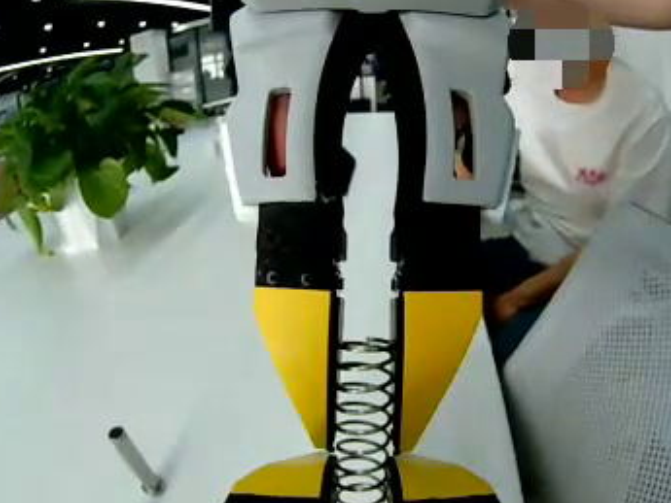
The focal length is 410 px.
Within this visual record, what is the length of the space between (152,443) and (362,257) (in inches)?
12.44

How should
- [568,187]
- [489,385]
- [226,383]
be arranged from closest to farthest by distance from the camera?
[489,385] → [226,383] → [568,187]

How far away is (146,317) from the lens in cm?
40.7

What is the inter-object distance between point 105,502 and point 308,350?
0.746 ft

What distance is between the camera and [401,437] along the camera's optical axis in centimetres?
10.2

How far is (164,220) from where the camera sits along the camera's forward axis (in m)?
0.683

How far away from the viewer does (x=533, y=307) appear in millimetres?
686

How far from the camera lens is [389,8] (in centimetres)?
10.4

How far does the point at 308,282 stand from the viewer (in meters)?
0.106

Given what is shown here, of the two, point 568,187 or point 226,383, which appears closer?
point 226,383

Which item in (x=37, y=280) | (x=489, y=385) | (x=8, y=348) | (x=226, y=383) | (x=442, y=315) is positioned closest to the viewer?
(x=442, y=315)

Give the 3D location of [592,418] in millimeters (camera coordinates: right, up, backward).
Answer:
(151, -97, -194)

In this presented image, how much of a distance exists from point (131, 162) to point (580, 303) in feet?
1.960

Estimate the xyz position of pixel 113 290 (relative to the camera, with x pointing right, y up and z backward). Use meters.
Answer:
(-0.283, -0.045, -0.469)

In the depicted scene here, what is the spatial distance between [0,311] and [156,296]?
27.5 cm

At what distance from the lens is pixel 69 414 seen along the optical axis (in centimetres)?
27.9

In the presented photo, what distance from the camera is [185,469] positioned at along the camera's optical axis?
0.236 meters

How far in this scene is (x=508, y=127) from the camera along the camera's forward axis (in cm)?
10.3

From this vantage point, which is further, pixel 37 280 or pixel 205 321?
pixel 37 280

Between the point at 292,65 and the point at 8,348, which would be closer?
the point at 292,65

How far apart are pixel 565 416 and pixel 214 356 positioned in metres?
0.283

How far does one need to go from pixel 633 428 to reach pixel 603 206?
0.644 meters

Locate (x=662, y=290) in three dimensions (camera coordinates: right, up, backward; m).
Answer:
(0.178, -0.018, -0.172)
